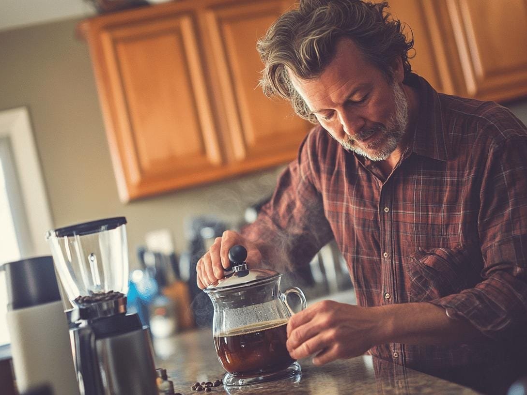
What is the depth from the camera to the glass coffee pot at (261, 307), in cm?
121.0
